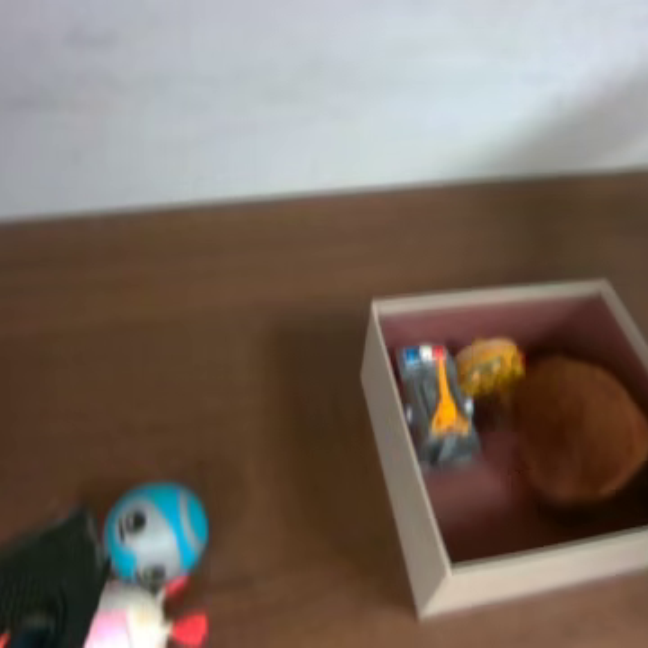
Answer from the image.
If we cropped this photo down to only its right half, would the car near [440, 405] still be in it?
Answer:
yes
If the car stays put and the blue toy is nudged so they separate, which way is the blue toy nudged, right or left, as the camera sees it?
Answer:
left
Would rotating the camera to the left push the blue toy further from the centre of view?
Answer:
no
Is the horizontal gap from the plush to the right edge bigger than half the image width?
Answer:
no
